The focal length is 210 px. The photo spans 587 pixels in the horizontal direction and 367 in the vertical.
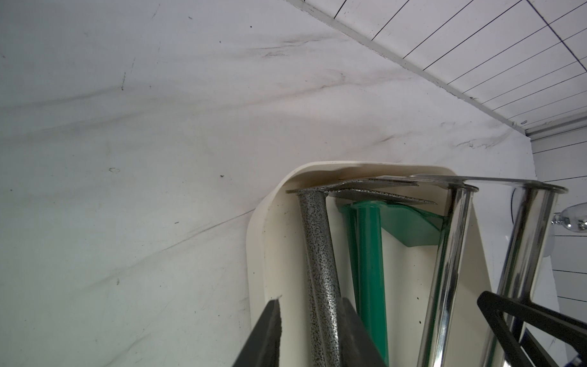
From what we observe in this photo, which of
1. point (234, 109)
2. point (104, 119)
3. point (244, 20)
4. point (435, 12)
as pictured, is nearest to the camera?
point (104, 119)

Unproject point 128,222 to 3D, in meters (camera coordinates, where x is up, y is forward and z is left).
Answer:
(-0.028, 0.168, 0.126)

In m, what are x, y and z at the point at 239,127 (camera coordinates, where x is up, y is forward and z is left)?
(0.052, 0.218, 0.054)

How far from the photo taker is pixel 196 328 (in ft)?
0.572

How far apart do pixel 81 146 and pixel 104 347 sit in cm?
13.4

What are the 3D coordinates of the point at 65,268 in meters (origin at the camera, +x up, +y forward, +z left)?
(-0.054, 0.149, 0.154)

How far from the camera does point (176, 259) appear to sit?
17.6 centimetres

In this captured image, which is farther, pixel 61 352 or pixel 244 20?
pixel 244 20

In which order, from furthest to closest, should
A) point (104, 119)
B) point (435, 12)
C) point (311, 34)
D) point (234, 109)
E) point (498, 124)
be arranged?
1. point (498, 124)
2. point (435, 12)
3. point (311, 34)
4. point (234, 109)
5. point (104, 119)

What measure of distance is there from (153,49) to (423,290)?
0.404 metres

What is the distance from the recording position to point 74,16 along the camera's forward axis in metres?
0.176

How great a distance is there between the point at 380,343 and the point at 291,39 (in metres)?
0.321

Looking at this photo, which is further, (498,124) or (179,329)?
(498,124)

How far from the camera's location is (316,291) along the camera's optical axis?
0.550 ft

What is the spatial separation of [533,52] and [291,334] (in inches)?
22.16

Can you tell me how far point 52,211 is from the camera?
15.1 cm

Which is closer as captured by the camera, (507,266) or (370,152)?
(507,266)

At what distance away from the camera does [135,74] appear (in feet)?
0.614

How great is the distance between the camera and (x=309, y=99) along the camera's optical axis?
10.39 inches

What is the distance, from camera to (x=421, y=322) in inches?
10.96

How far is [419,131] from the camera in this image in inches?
13.75

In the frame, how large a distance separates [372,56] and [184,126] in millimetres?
290

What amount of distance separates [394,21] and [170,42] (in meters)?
0.316
